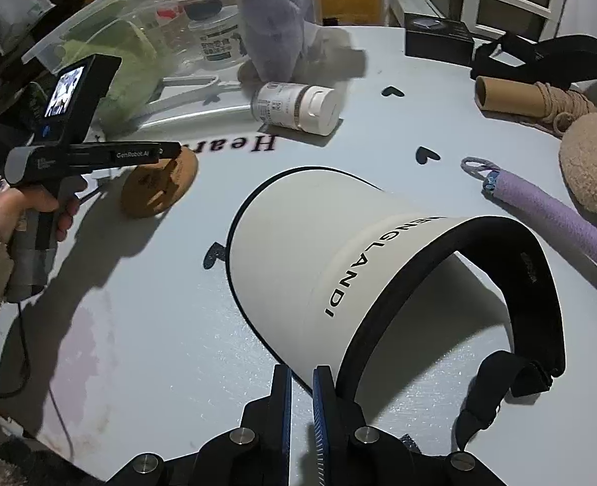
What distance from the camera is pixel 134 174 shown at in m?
0.323

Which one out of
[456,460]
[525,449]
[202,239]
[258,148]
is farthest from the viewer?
[258,148]

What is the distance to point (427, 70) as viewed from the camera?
1.177 feet

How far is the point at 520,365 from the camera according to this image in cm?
14.0

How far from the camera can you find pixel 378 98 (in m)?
0.331

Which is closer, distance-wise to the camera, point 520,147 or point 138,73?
point 520,147

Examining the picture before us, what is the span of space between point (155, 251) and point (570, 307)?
37.0 centimetres

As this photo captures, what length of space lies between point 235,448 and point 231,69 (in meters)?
0.492

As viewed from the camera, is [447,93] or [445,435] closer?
[445,435]

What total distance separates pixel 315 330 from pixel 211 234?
0.162 meters

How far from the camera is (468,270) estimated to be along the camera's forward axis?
21.2 centimetres

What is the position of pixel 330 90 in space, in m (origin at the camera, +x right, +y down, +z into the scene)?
(0.029, -0.146, 0.272)

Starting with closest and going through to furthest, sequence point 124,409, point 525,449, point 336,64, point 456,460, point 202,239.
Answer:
point 456,460 → point 525,449 → point 124,409 → point 202,239 → point 336,64

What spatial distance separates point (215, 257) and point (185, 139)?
0.601 feet

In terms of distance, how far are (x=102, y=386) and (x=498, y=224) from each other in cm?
30.8

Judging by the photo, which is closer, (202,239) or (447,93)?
(202,239)

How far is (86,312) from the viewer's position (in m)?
0.254

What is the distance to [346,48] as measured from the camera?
0.413 metres

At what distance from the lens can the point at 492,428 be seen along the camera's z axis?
0.152 m

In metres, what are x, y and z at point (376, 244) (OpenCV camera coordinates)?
(0.035, 0.000, 0.138)

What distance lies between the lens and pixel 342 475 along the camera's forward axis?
0.198 feet

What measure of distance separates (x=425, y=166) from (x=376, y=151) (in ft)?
0.161

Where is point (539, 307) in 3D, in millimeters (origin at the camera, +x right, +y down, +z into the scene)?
(153, 33, 151)
